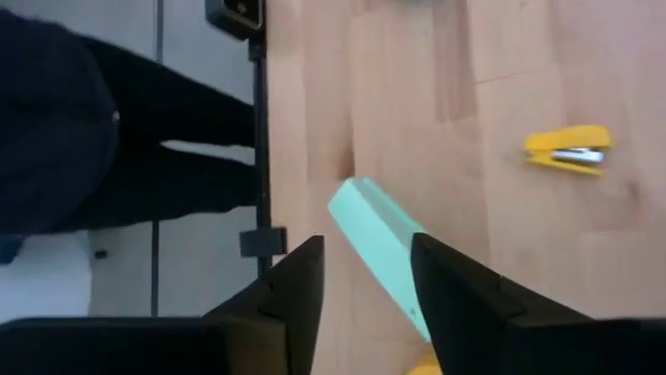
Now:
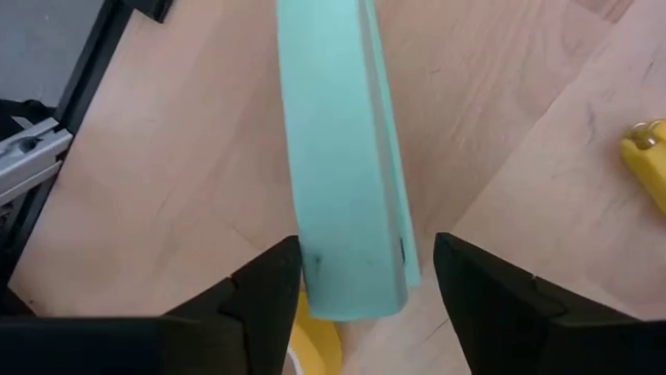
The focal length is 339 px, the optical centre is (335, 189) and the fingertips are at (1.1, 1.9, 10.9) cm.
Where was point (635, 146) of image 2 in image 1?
[528, 157]
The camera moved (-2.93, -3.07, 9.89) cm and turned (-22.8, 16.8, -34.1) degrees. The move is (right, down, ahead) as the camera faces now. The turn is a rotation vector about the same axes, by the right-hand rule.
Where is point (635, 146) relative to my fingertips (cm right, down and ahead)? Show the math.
Same point in image 1: (528, 157)
Lens distortion: small
Without the rotation = (528, 157) rotated by (22.8, -16.8, 34.1) degrees = (447, 113)
Shift in x = 447 - 635 = -188 px
Pixels from centre = 447 - 335 = 112 px
Depth = (focal length · move right - pixels from centre · move ahead) / shift = (339 · (-2.93) - 112 · 9.89) / (-188) = (-993.27 - 1107.68) / (-188) = -2100.95 / (-188) = 11.2 cm
Right of the camera ≈ 10.1 cm
Down from the camera ≈ -1.4 cm
Offset = (right, down, depth) - fingertips = (10.1, -1.4, 11.2) - (1.1, 1.9, 10.9) = (9.0, -3.3, 0.3) cm
Between the fingers? no
